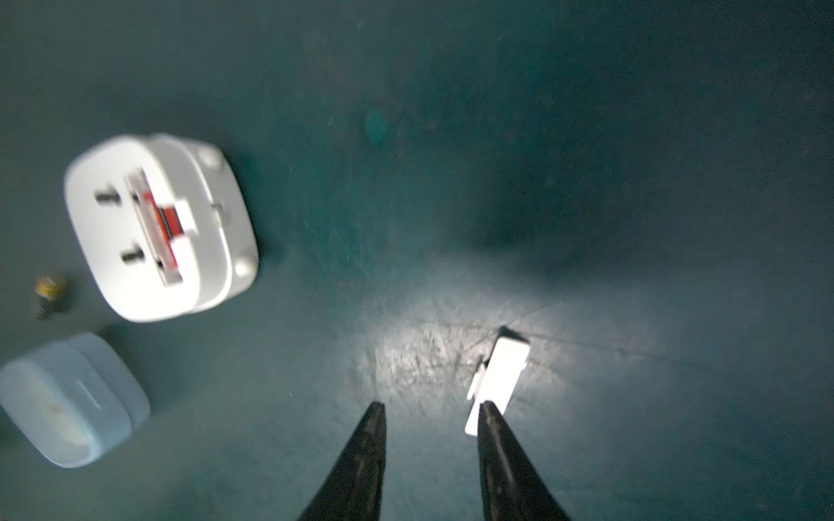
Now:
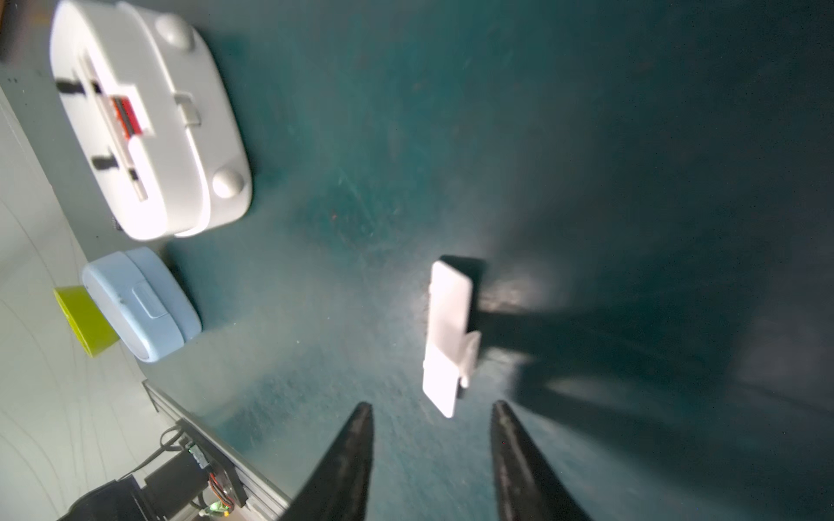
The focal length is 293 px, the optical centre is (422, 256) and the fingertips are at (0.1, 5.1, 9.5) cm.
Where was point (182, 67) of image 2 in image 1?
[216, 182]
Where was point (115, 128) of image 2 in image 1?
[150, 229]
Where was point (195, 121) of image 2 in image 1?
[225, 222]
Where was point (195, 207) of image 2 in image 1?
[219, 285]
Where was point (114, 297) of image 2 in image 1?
[55, 392]
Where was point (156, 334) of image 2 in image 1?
[102, 426]
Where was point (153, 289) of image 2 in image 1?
[102, 377]
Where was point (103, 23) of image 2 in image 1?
[164, 157]
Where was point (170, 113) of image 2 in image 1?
[209, 218]
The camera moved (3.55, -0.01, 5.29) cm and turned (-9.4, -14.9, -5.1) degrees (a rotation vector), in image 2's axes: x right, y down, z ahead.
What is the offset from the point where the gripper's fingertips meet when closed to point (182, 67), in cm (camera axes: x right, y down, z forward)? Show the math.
Match in image 1: (216, 182)
Lens distortion: small
With the camera's turn undone = (216, 182) rotated by (9.4, 14.9, 5.1) degrees = (315, 128)
Shift in x = 315 − 182 = 133 px
Pixels from centre = 315 − 422 = -107 px
Depth = (focal length × move right − pixels from centre × move ahead) / shift = (293 × 3.55 − (-107) × 5.29) / 133 = (1040.15 − (-566.03)) / 133 = 1606.18 / 133 = 12.1 cm
Right of the camera ≈ -10.0 cm
Down from the camera ≈ -7.3 cm
Offset = (right, down, depth) − fingertips = (-10.0, -7.3, 12.1) − (0.1, 5.1, 9.5) = (-10.1, -12.4, 2.6) cm
Between the fingers? no
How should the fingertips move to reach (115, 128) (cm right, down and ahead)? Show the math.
Match in image 1: (150, 229)
Lens distortion: small
With the camera's turn undone = (150, 229) rotated by (9.4, 14.9, 5.1) degrees = (265, 170)
Shift in x = 265 − 115 = 150 px
Pixels from centre = 265 − 422 = -157 px
Depth = (focal length × move right − pixels from centre × move ahead) / shift = (293 × 3.55 − (-157) × 5.29) / 150 = (1040.15 − (-830.53)) / 150 = 1870.68 / 150 = 12.5 cm
Right of the camera ≈ -13.2 cm
Down from the camera ≈ -5.1 cm
Offset = (right, down, depth) − fingertips = (-13.2, -5.1, 12.5) − (0.1, 5.1, 9.5) = (-13.3, -10.2, 3.0) cm
Between the fingers? no
